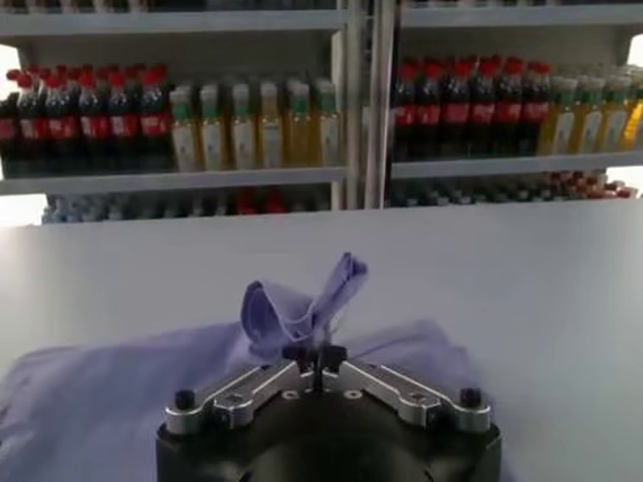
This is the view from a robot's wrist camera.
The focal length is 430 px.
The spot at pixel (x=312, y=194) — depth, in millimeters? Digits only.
1335
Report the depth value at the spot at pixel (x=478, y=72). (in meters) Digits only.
1.129
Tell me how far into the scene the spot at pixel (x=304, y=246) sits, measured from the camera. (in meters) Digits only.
0.494
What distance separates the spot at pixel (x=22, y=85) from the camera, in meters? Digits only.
0.972
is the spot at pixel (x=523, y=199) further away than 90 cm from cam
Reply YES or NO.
YES
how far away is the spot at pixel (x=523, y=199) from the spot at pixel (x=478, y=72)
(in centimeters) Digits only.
42.9
